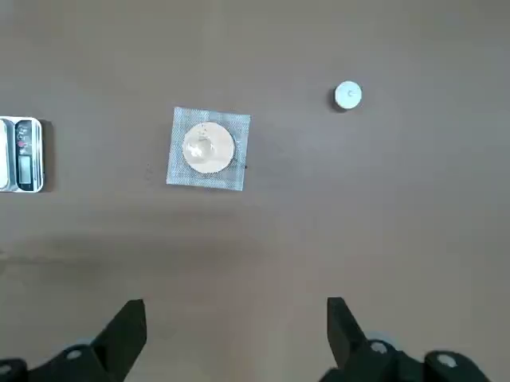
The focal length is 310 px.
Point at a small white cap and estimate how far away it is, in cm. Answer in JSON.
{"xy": [347, 95], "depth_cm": 59.6}
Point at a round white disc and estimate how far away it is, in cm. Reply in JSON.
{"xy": [209, 147], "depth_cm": 50.1}
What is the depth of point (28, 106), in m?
0.619
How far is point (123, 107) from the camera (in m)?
0.623
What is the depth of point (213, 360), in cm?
67.1
